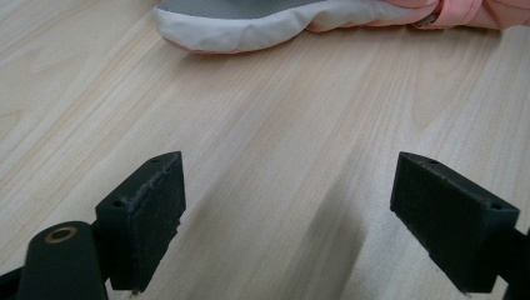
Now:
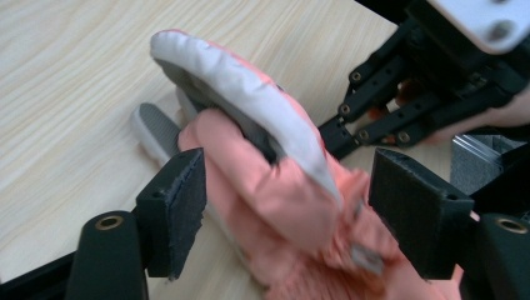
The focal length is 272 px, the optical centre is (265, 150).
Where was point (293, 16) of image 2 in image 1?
out of view
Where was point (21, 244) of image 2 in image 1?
[62, 33]
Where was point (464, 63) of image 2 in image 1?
moved
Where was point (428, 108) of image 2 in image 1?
out of view
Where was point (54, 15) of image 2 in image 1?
out of view
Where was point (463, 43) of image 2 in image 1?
out of view
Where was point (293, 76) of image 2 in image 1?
out of view
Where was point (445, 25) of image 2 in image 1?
moved
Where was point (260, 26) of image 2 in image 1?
out of view
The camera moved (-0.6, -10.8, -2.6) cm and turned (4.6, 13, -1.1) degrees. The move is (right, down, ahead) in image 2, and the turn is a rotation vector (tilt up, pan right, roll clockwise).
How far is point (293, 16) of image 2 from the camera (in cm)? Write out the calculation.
In image 1: out of view, so can't triangulate
Depth ≈ 31.0 cm
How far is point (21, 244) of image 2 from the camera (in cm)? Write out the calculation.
In image 1: (62, 33)
Lens distortion: small
With the camera's turn undone = (62, 33) rotated by (-4.6, -13, 1.1) degrees = (-42, 29)
Disparity in y = 29 - 244 = -215 px
Pixels from centre = 29 - 150 = -121 px
Depth = (focal length × move down - pixels from centre × move ahead) / disparity = (272 × (-10.8) - (-121) × (-2.6)) / (-215) = (-2937.6 - 314.6) / (-215) = -3252.2 / (-215) = 15.1 cm
